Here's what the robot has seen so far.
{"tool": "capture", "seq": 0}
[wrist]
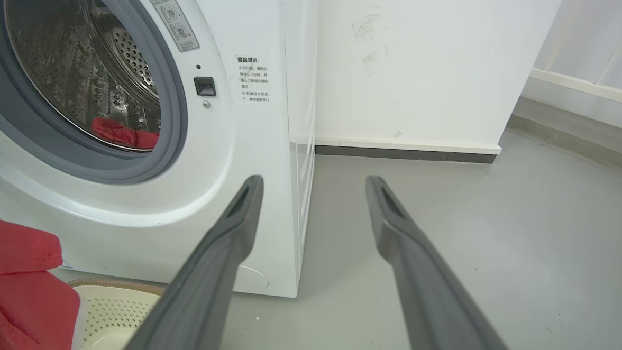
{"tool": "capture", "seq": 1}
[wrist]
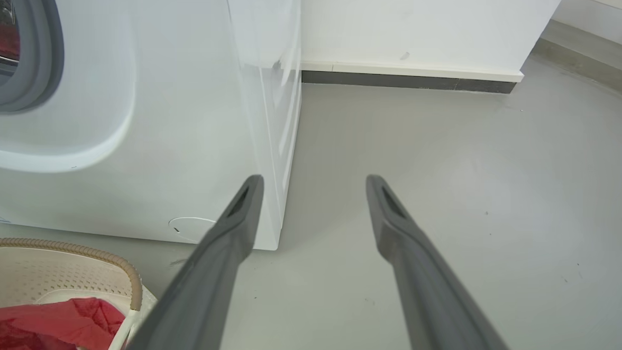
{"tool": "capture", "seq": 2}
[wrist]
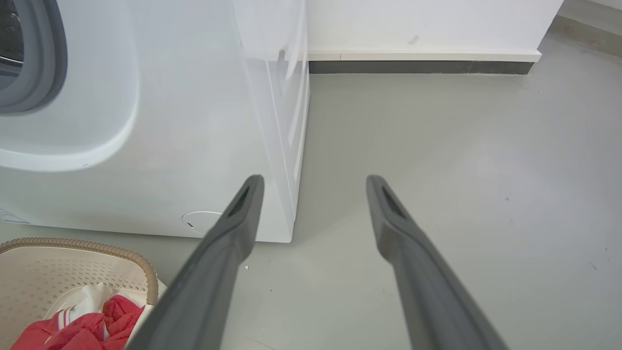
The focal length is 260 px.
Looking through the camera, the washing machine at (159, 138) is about 26.4 cm away.
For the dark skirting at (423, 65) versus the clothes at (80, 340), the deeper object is the dark skirting.
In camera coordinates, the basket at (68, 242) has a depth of 35.2 cm.
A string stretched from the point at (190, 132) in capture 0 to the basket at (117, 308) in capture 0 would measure 40.9 cm.
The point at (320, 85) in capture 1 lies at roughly 86.8 cm from the camera.
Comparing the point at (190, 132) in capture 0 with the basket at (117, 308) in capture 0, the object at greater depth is the basket at (117, 308) in capture 0.
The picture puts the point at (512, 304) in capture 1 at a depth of 44.6 cm.
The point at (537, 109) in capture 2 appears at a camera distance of 69.2 cm.
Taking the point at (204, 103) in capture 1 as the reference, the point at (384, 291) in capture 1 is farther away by 24.2 cm.
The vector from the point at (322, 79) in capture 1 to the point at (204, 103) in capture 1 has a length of 70.5 cm.
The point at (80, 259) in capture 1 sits 35.4 cm from the camera.
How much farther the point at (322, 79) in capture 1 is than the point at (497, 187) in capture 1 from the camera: 26.3 cm.
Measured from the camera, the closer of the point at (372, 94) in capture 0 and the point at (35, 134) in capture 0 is the point at (35, 134) in capture 0.
